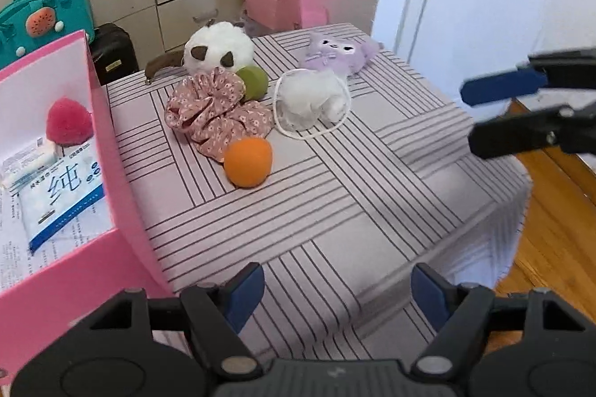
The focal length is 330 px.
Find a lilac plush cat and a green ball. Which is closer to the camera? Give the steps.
Lilac plush cat: at (338, 52), depth ≈ 38.7 cm
Green ball: at (254, 81), depth ≈ 34.0 cm
Compare the depths: 34.0 < 38.7
Closer to the camera: green ball
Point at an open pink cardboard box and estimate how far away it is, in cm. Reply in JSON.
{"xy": [104, 166], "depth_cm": 15.9}
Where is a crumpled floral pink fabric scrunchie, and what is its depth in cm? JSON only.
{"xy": [218, 112], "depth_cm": 29.7}
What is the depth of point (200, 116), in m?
0.28
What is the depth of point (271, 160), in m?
0.29
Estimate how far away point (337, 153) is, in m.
0.33
